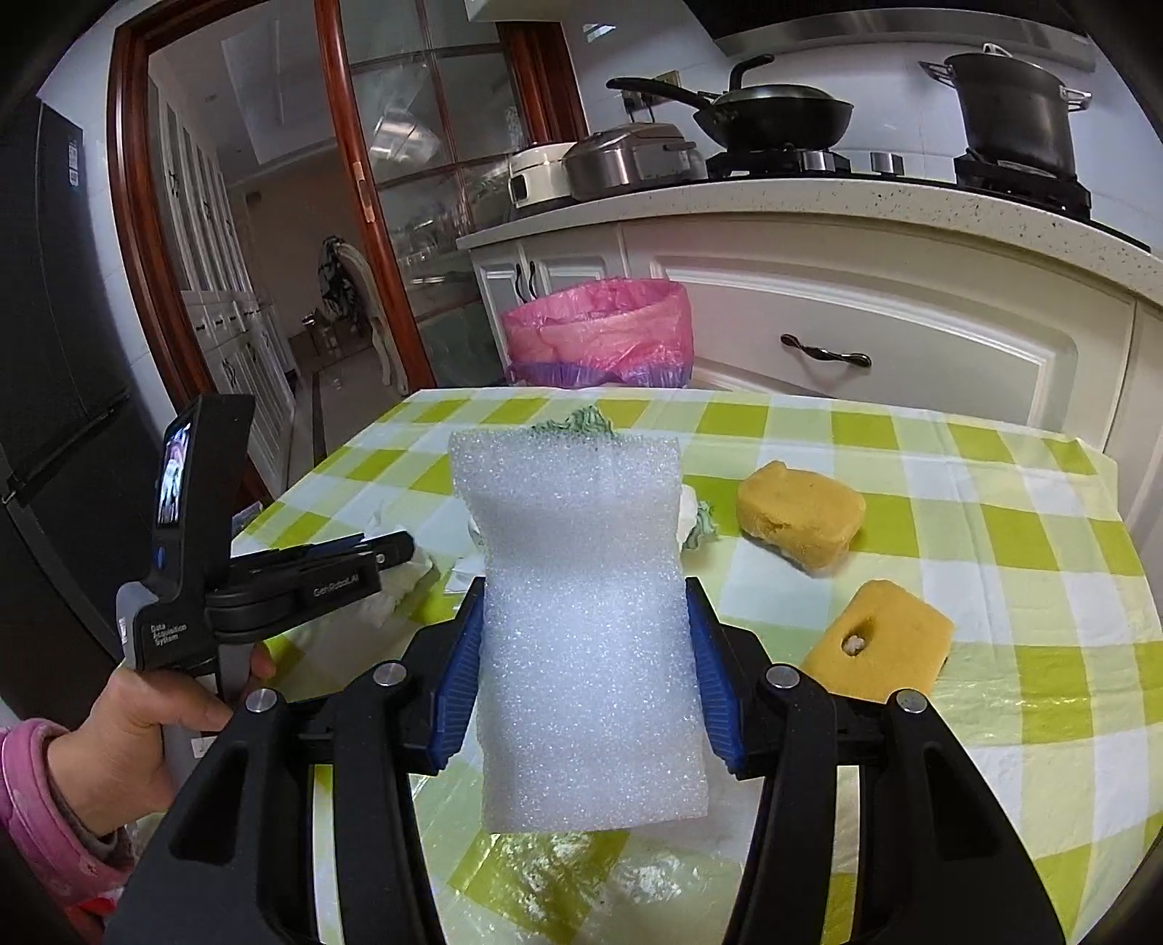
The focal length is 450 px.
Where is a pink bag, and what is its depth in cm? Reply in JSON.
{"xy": [608, 329], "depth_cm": 45.1}
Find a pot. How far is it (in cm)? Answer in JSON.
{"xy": [749, 116], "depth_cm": 50.2}
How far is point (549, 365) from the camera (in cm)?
48.8
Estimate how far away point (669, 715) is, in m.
0.090
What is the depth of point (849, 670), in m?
0.137
